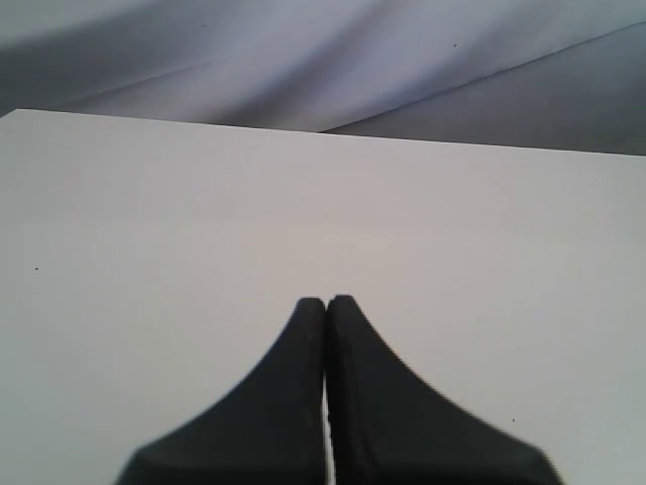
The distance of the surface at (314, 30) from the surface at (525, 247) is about 54.6 cm.
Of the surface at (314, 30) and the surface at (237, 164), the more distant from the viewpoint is the surface at (314, 30).
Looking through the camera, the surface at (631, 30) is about 85.0 cm away.
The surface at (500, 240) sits 48.5 cm from the camera.
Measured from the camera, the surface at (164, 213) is 49.8 cm away.
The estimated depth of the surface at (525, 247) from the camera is 47.9 cm.
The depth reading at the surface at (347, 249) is 46.2 cm.
